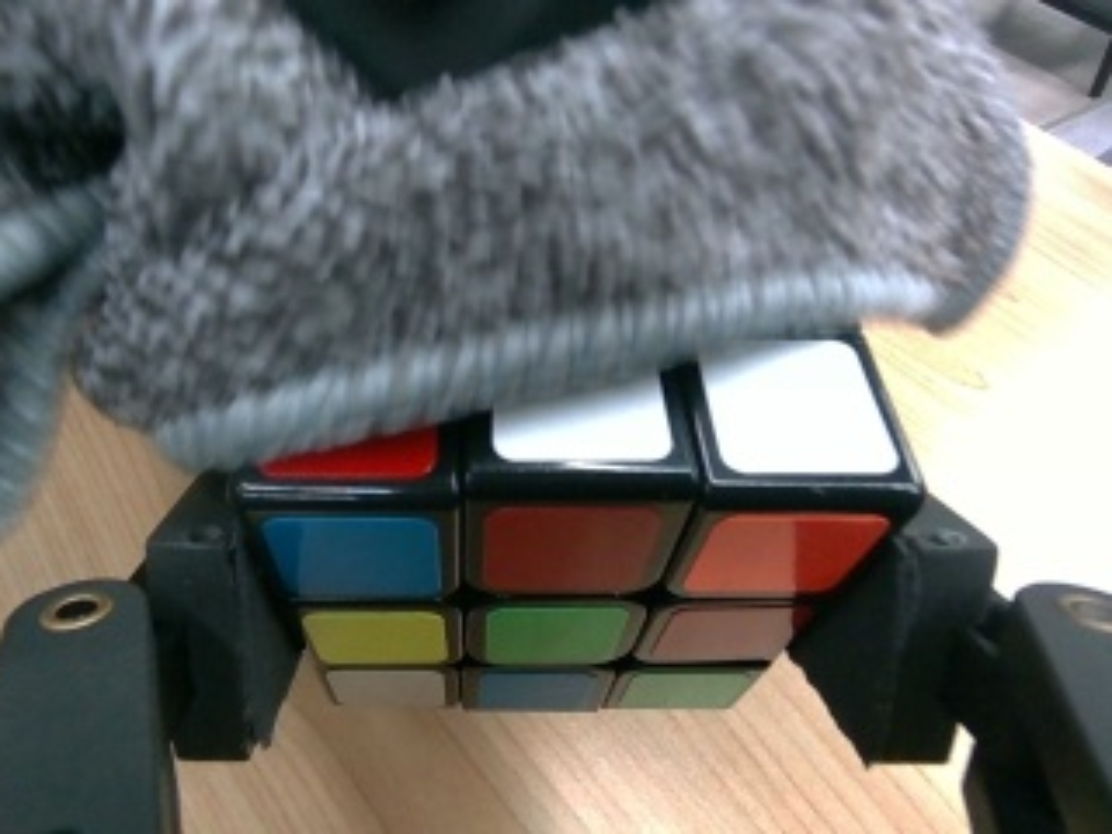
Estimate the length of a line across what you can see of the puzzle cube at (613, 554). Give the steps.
Physical span ≈ 6.5 cm
Opposite edges: (309, 634), (918, 476)
Apparent span = √((918 − 309)² + (634 − 476)²) = 629 px
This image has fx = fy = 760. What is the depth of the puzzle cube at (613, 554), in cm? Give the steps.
Depth = focal length × physical span / apparent span = 760 × 6.5 / 629 = 7.9 cm
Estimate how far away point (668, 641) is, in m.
0.090
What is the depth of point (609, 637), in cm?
8.8
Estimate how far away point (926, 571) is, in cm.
7.0
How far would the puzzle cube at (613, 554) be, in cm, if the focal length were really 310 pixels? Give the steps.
Depth = focal length × physical span / apparent span = 310 × 6.5 / 629 = 3.2 cm
